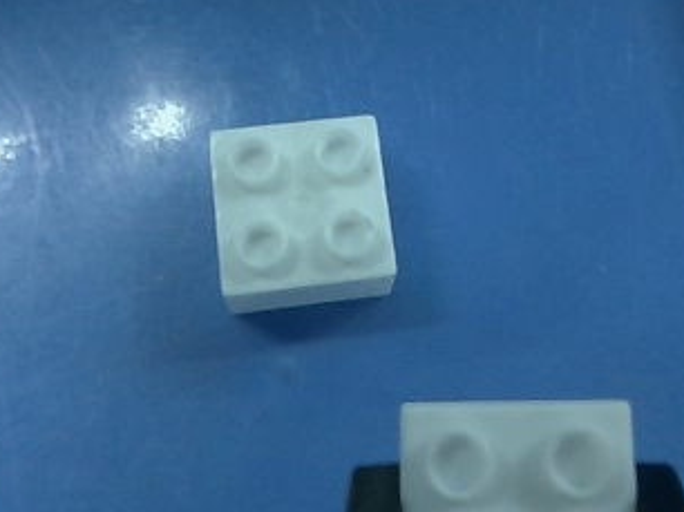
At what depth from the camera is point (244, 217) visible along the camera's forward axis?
0.197 metres

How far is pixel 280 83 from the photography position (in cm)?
22.2

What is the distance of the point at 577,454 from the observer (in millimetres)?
144

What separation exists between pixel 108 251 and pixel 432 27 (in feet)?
0.273

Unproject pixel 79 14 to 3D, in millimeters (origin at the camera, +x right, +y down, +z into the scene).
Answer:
(-56, -52, 225)

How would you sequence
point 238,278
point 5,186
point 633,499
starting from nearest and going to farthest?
point 633,499 → point 238,278 → point 5,186

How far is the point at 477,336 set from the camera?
0.210 meters

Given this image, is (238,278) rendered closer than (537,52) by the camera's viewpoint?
Yes

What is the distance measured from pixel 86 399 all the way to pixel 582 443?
103mm

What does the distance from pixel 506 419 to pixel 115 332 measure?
0.304 feet

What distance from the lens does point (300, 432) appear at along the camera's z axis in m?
0.206

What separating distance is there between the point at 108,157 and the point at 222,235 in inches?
1.48

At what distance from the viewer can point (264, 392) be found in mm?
207

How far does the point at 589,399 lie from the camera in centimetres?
20.8

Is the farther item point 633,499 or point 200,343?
point 200,343

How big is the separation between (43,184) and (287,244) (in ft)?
0.183

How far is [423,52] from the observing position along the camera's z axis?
0.736ft

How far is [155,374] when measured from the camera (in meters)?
0.208

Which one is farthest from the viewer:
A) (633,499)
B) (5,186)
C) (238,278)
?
(5,186)

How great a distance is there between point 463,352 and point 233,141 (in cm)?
6.2

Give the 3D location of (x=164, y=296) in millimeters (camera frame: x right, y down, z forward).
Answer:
(-35, 8, 212)

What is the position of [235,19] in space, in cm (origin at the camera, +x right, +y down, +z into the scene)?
(-2.3, -5.1, 22.5)
